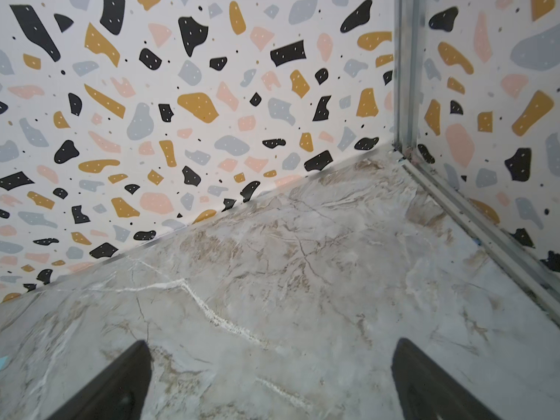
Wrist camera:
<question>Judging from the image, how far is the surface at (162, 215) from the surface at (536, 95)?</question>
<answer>582 mm</answer>
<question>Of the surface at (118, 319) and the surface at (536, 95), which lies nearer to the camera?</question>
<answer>the surface at (536, 95)</answer>
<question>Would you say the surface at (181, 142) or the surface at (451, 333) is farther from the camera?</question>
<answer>the surface at (181, 142)</answer>
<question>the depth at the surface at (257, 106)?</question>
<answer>421 mm</answer>
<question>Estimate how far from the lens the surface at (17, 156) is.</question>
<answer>391 mm</answer>
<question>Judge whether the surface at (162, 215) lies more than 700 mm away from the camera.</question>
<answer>no</answer>
